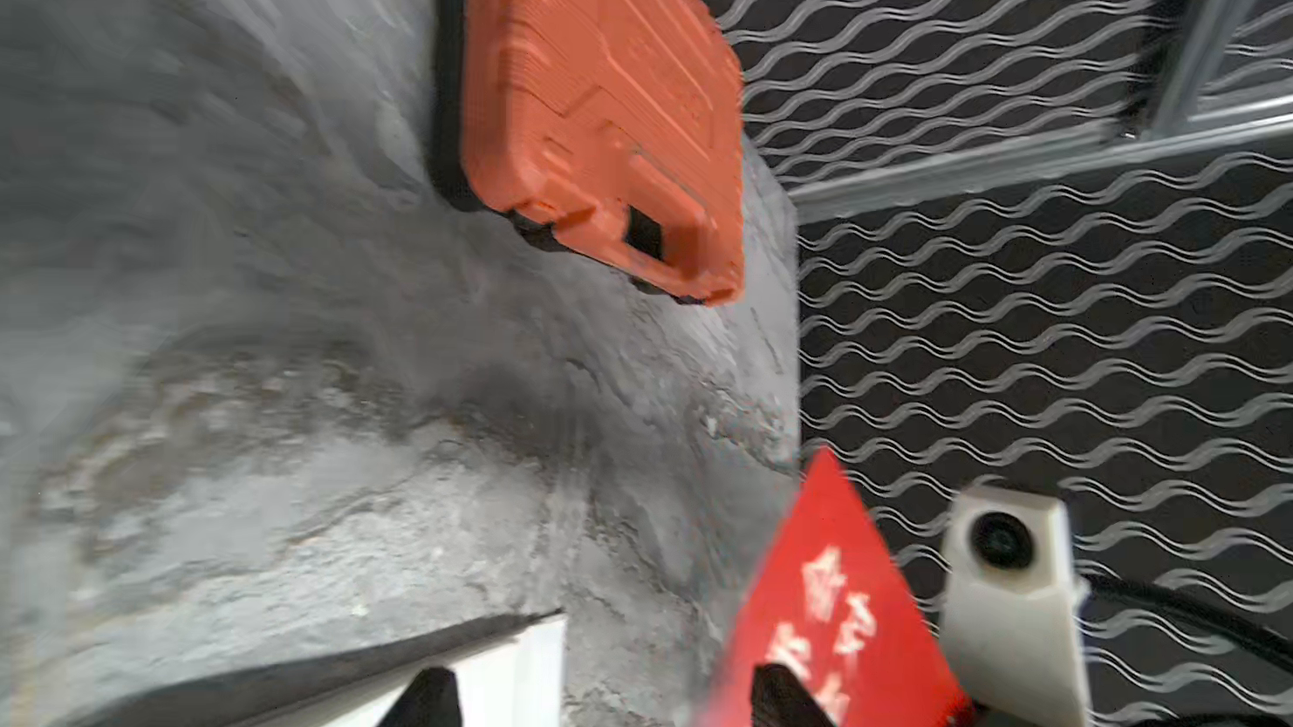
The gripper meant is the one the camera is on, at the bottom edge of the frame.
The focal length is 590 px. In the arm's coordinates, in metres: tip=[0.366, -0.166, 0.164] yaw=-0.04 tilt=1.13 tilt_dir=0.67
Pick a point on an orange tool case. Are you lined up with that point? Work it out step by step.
Orange tool case: pixel (586, 113)
Spot straight below the gripper: (179, 598)
Gap right in the picture: about 0.120 m
Gap up in the picture: about 0.190 m
Picture right, in the arm's axes = (cos(yaw), sin(yaw)) = (cos(-0.04), sin(-0.04)) = (0.999, -0.040)
Picture up, in the arm's axes = (-sin(yaw), cos(yaw)) = (0.040, 0.999)
Move = gap right * picture right + gap up * picture up = 0.120 * (0.999, -0.040) + 0.190 * (0.040, 0.999) = (0.127, 0.185) m
Goal = tip + move = (0.366, -0.166) + (0.127, 0.185) = (0.493, 0.019) m
Distance to move = sqrt(0.127^2 + 0.185^2) = 0.224 m
Lined up (within 0.02 m)? 0.224 >= 0.02, so no
